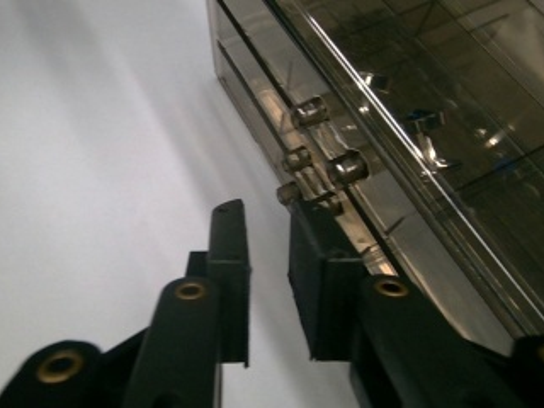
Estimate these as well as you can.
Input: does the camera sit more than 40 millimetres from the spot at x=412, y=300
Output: Yes.
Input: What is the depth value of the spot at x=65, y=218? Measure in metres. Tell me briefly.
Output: The range from the camera to the spot at x=65, y=218 is 0.205 metres.
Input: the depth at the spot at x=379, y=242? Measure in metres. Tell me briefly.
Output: Looking through the camera, the spot at x=379, y=242 is about 0.138 metres away.
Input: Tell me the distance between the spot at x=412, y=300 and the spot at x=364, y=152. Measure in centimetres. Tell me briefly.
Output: Straight-line distance, the spot at x=412, y=300 to the spot at x=364, y=152: 6.8 centimetres.
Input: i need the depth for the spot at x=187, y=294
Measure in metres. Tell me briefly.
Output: The spot at x=187, y=294 lies at roughly 0.067 metres from the camera.
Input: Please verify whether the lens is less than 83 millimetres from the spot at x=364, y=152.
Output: No.
